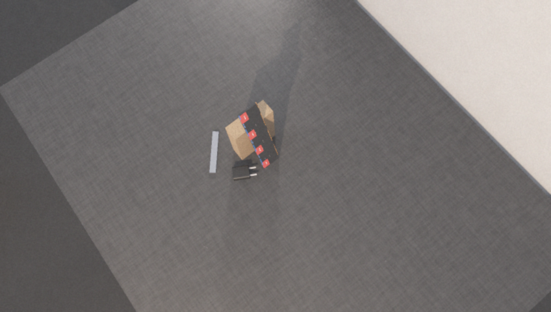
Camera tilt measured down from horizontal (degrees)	72
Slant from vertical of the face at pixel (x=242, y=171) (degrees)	90
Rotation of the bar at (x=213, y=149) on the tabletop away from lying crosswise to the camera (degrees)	88
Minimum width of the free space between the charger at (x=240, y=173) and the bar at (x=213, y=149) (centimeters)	4.3
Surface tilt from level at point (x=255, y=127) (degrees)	72
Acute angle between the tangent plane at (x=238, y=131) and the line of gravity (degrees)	89
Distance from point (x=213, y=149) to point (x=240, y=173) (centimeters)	10.1
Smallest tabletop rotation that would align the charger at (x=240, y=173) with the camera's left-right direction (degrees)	8
